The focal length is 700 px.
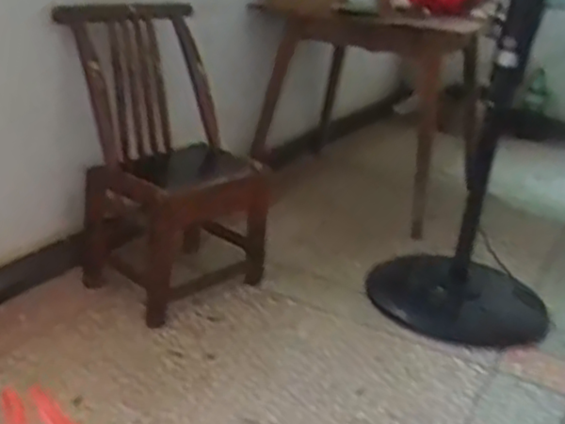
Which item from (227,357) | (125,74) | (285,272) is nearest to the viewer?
(227,357)

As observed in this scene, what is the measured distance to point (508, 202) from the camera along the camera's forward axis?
2.320 metres

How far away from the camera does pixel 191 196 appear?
5.387 feet

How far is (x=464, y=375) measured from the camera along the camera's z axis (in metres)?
1.401

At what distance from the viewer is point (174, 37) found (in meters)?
1.566

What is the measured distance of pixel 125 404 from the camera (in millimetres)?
1253

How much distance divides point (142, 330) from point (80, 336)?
0.424ft

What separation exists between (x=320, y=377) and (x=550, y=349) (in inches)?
21.93

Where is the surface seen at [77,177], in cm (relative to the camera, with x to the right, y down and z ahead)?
(-45.9, -7.7, 154.2)

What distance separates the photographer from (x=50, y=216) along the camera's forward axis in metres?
1.531

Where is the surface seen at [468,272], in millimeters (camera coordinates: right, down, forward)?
(421, 138, 1631)

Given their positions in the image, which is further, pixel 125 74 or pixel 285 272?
pixel 285 272

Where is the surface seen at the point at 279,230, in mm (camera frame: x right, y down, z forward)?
(-9, 45, 1714)

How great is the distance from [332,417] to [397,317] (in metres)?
0.362

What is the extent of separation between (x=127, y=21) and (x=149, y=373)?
759 millimetres

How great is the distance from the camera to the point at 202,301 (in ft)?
5.108

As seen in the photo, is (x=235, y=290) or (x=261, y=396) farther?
(x=235, y=290)

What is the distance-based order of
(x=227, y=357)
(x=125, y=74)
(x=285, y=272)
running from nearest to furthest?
(x=227, y=357) → (x=125, y=74) → (x=285, y=272)

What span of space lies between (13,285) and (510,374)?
41.42 inches

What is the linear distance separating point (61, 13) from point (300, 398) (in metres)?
0.893

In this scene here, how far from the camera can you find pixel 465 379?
1.394 metres

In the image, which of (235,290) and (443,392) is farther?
(235,290)

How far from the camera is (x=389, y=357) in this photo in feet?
4.632
